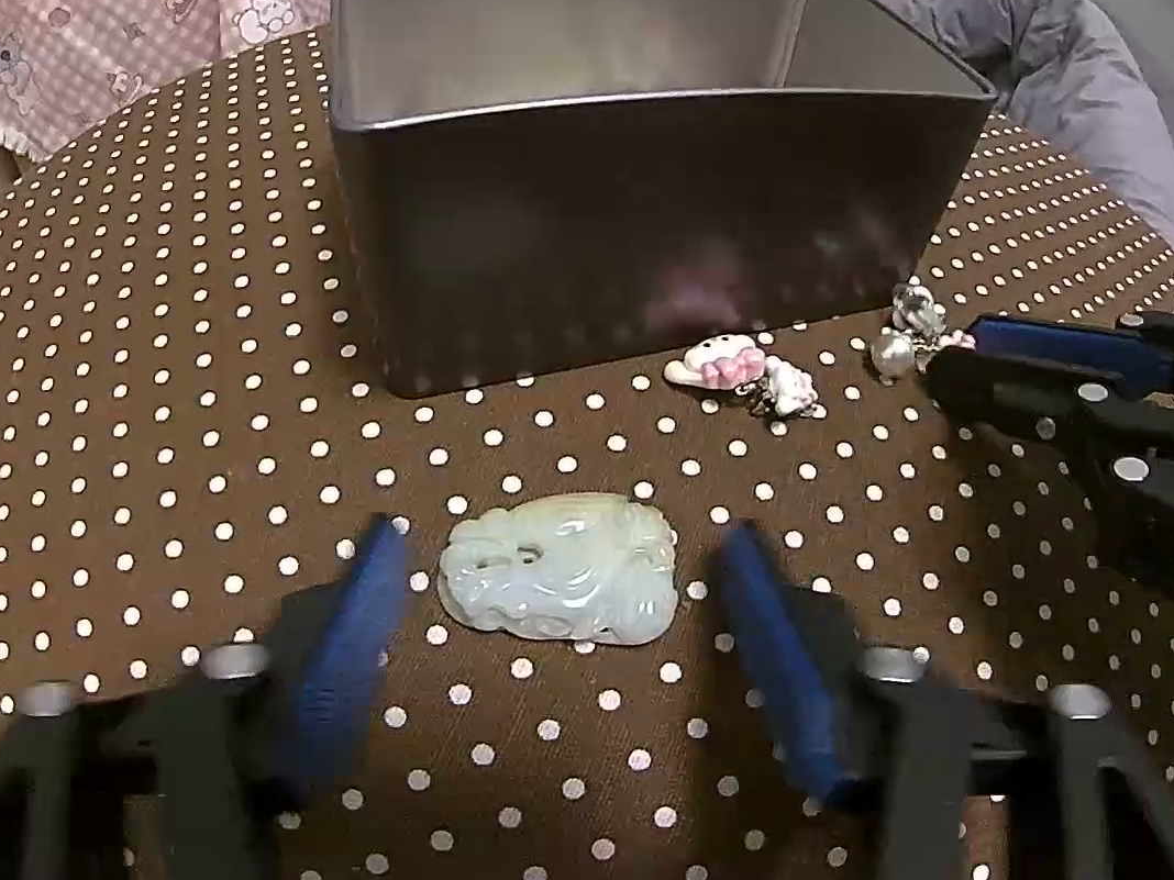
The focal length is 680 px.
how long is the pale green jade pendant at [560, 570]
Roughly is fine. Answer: Approx. 4 centimeters
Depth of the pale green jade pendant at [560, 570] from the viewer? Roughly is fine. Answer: Approx. 12 centimeters
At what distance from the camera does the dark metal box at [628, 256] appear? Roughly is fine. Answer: Approx. 13 centimeters
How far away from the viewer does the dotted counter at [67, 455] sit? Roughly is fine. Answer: Approx. 13 centimeters
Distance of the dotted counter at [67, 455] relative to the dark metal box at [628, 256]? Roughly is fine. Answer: Approx. 14 centimeters
